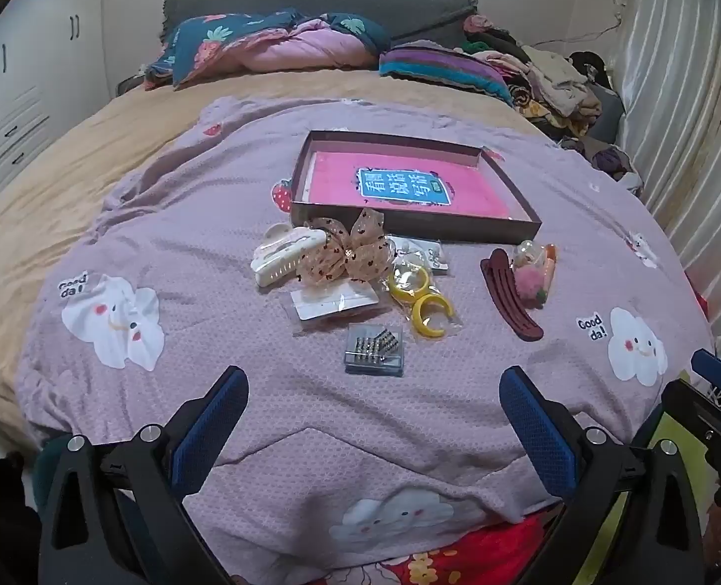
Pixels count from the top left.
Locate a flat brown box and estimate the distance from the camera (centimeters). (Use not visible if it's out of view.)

(511, 231), 33.1 centimeters

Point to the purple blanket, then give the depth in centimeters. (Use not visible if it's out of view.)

(422, 417), 20.4 centimeters

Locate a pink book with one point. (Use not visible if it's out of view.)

(332, 179)

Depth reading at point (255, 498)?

16.5 centimeters

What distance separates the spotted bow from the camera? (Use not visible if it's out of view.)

27.0 centimeters

